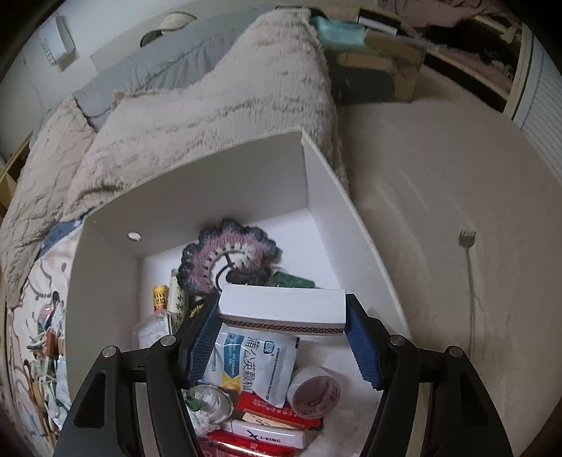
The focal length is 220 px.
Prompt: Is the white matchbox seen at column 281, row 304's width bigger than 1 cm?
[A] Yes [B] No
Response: A

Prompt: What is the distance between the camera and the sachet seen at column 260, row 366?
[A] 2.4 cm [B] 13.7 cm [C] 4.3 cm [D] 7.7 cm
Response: B

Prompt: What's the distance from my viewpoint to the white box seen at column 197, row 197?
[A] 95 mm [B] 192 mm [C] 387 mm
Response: B

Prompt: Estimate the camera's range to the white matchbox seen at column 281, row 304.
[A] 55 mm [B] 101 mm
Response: B

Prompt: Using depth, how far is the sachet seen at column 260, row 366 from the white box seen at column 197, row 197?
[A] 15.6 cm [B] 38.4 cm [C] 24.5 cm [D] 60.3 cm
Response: A

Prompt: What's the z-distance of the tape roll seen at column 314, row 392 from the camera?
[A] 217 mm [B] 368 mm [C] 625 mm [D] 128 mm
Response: D

